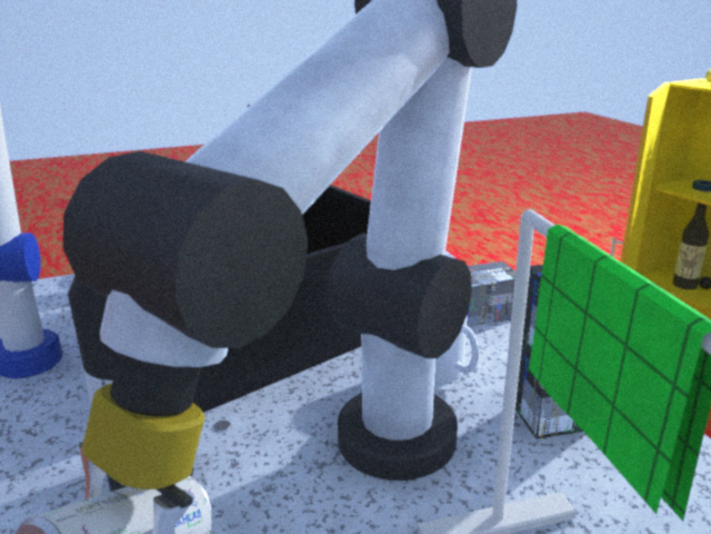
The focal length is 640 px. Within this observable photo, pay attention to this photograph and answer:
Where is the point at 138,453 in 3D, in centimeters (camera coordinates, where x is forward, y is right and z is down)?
(41.5, -13.8, 11.9)

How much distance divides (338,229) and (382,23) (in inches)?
25.62

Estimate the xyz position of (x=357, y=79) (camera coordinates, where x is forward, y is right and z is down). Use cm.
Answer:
(48.5, 0.1, -14.2)

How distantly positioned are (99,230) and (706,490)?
66.0 centimetres

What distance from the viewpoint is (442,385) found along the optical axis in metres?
0.867

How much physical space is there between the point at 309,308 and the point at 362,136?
41.9 cm

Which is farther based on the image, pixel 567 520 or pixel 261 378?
pixel 261 378

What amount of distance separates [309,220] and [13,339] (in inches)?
20.33

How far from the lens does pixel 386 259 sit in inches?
25.12

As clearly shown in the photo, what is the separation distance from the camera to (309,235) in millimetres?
1205

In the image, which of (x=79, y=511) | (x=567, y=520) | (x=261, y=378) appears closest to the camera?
(x=79, y=511)

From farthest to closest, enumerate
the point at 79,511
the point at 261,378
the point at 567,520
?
the point at 261,378 → the point at 567,520 → the point at 79,511

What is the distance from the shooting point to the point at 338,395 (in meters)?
0.851

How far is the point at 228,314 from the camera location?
0.396 metres

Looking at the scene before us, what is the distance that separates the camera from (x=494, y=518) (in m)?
0.630

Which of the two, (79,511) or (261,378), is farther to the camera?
(261,378)

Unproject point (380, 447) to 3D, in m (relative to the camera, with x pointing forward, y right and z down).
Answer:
(0.700, 0.028, 0.198)

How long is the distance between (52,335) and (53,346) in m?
0.027

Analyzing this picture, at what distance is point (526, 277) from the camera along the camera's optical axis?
522mm

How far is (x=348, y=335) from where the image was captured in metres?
0.939

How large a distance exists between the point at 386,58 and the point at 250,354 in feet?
1.525

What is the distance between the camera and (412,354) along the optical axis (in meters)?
0.668
